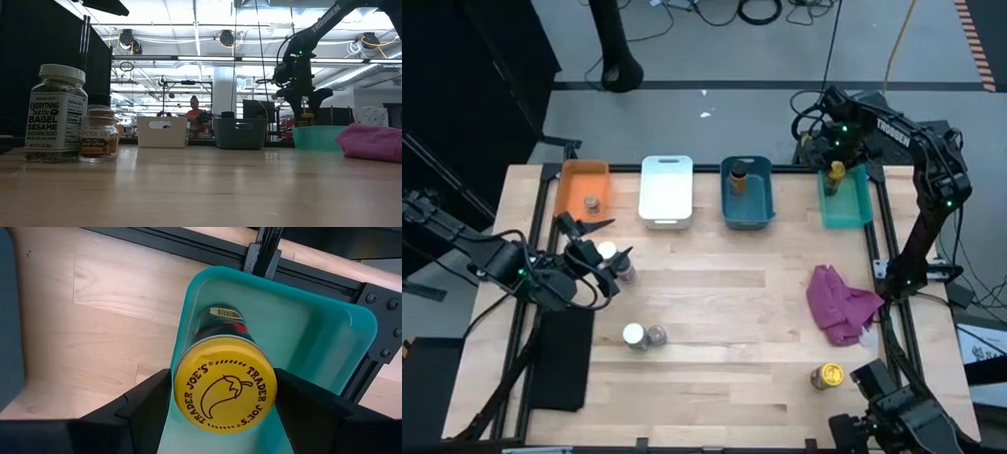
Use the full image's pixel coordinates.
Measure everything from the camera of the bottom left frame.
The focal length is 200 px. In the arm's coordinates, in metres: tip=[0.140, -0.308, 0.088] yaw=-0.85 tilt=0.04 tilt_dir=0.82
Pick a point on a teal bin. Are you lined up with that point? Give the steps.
Teal bin: at (301, 335)
Where the gripper would land: (222, 376)
Offset right in the image ≈ 0.085 m
Offset up in the image ≈ -0.004 m
Image right, in the arm's axes = (cos(yaw), sin(yaw)) = (cos(-0.85), sin(-0.85)) = (0.660, -0.751)
Image up, in the arm's axes = (-sin(yaw), cos(yaw)) = (0.751, 0.660)
Move = offset right * image right + offset up * image up = 0.085 * (0.660, -0.751) + (-0.004) * (0.751, 0.660) = (0.053, -0.066) m
New position = tip + move = (0.140, -0.308) + (0.053, -0.066) = (0.193, -0.374) m
Distance to move = sqrt(0.053^2 + (-0.066)^2) = 0.085 m
Lined up (within 0.02 m)? 0.085 >= 0.02, so no
